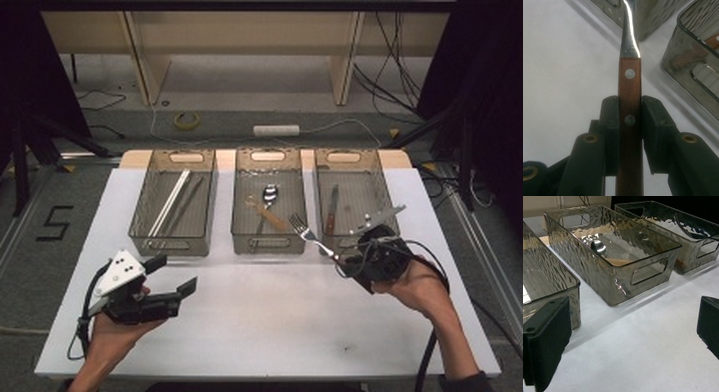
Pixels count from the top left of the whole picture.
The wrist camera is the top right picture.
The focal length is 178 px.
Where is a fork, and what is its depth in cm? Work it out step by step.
Pixel: (629, 86)
Edge pixels: (618, 98), (640, 98)
Size in pixels = 640 - 618 = 22 px
Real size ~ 1.1 cm
Distance = focal length * real size / size in pixels = 178 * 1.1 / 22 = 8.9 cm
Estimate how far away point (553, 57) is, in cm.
21.7
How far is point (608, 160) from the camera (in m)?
0.070
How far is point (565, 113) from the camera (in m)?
0.199
